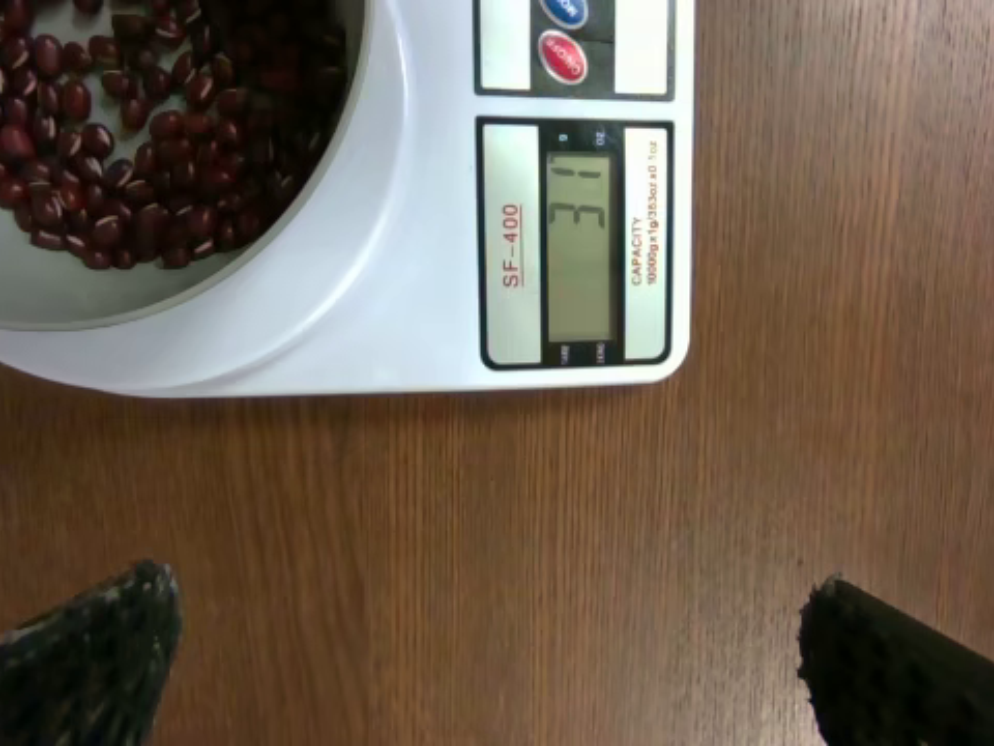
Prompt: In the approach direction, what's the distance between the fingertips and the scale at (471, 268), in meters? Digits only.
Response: 0.108

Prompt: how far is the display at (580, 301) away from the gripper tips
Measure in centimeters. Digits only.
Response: 11.3

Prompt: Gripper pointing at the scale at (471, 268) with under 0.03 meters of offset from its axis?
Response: Yes

